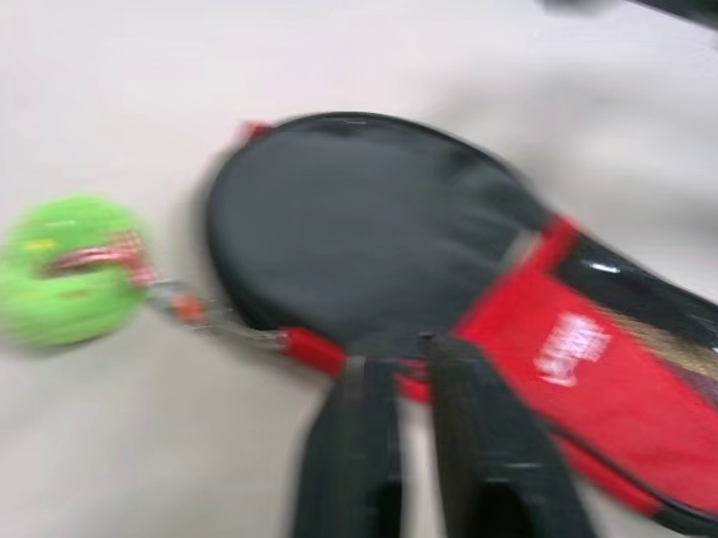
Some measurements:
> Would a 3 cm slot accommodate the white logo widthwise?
yep
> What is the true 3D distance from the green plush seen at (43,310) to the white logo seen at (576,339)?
20.3 cm
